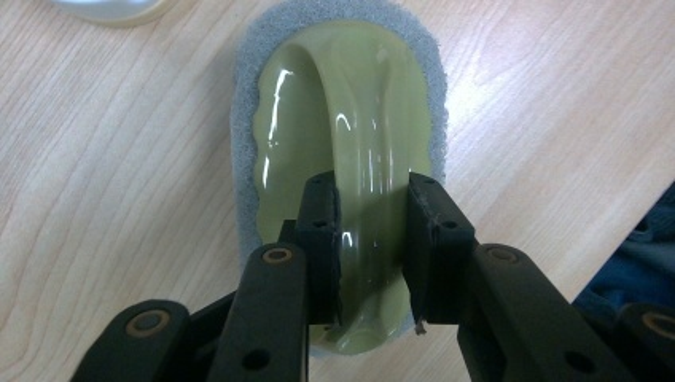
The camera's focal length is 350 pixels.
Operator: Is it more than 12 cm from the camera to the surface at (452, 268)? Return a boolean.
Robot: false
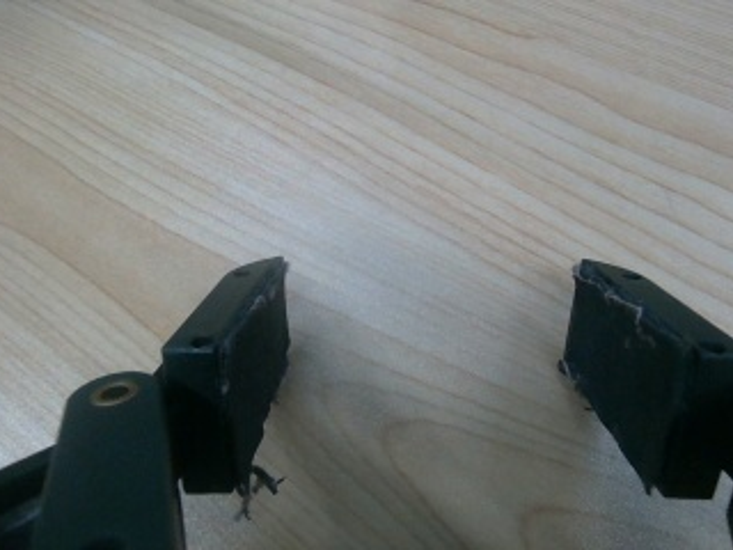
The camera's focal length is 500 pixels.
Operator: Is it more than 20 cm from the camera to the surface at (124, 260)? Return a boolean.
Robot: false
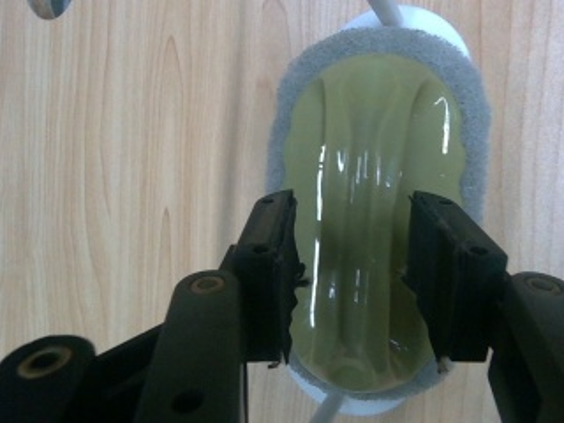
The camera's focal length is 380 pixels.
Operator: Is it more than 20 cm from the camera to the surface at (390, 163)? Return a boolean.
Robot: false
